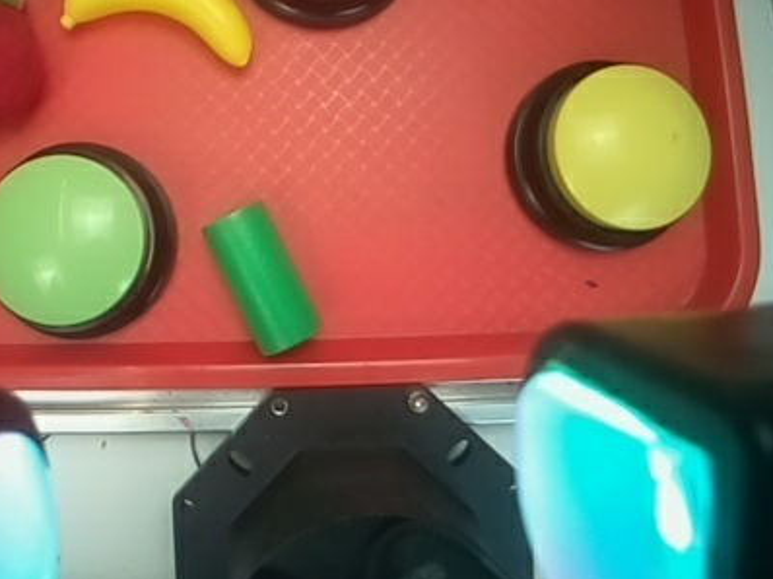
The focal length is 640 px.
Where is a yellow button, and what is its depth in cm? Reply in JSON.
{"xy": [628, 133], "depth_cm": 26.4}
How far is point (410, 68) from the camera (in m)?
0.305
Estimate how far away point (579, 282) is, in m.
0.299
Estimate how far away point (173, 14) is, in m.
0.292
